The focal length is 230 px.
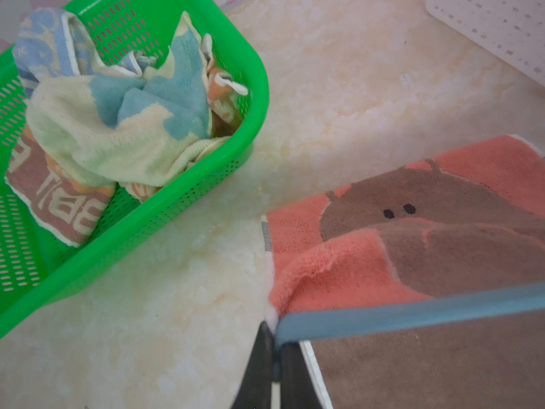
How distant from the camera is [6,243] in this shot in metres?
0.279

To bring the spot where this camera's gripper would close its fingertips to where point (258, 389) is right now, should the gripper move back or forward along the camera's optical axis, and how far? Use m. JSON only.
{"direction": "back", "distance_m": 0.032}

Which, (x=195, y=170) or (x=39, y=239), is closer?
(x=195, y=170)

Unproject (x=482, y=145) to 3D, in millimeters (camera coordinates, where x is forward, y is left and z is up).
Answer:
(237, -221, 58)

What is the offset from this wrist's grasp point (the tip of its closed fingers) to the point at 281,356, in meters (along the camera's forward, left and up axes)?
(-0.018, -0.003, 0.004)

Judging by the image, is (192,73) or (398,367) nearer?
(398,367)

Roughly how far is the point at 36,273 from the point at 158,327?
0.168 metres

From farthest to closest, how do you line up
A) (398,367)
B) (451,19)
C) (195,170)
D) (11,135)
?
(11,135)
(451,19)
(398,367)
(195,170)

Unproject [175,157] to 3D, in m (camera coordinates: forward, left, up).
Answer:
(0.208, 0.087, 0.040)

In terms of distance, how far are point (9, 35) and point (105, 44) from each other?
16.5cm

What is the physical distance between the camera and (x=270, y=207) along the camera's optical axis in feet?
0.890

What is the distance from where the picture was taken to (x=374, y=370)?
21.6cm

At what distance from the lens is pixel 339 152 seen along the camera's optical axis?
271 millimetres

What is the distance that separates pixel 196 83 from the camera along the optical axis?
0.239 m

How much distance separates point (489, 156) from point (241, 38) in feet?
0.886

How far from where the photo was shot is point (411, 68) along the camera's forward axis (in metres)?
0.277

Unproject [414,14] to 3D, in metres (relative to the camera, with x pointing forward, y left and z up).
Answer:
(0.291, -0.183, 0.228)

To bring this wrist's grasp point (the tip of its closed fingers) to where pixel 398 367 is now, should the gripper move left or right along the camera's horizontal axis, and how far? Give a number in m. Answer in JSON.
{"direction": "right", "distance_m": 0.118}

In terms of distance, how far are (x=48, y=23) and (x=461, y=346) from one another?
19.80 inches

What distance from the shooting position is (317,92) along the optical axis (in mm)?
292

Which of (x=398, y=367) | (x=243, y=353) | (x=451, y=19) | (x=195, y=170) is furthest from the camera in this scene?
(x=451, y=19)

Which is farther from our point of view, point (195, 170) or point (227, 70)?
point (227, 70)

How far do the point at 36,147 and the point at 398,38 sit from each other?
1.593ft

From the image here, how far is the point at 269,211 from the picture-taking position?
0.270 metres

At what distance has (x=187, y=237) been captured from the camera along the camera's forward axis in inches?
11.08

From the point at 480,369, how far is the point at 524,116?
246mm

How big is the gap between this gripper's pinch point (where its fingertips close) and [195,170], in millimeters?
137
